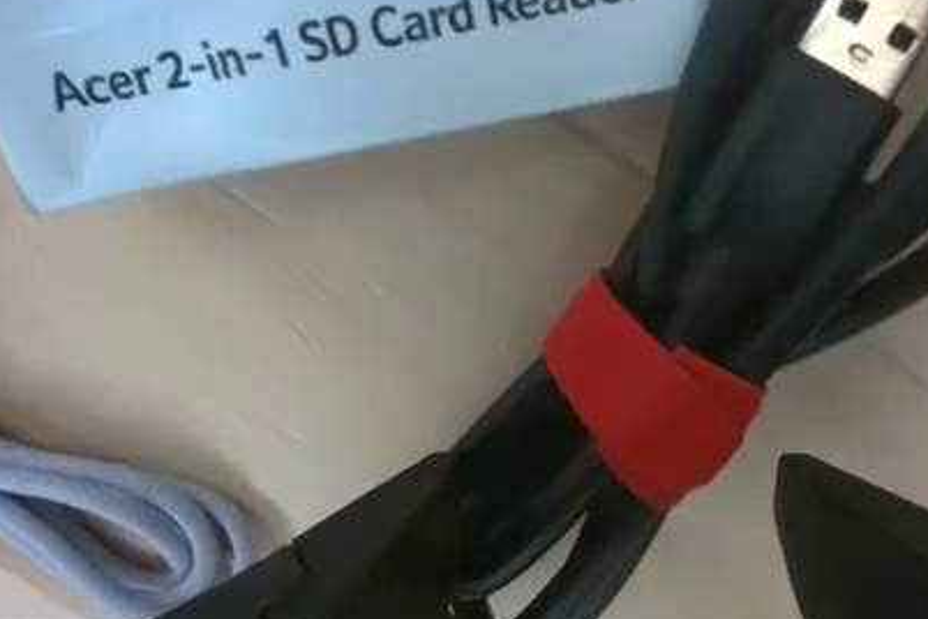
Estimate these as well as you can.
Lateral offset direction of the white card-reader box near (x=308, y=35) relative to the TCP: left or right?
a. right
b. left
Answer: b.
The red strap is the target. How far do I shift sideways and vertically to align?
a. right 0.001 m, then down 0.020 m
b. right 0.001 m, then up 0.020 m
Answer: b.
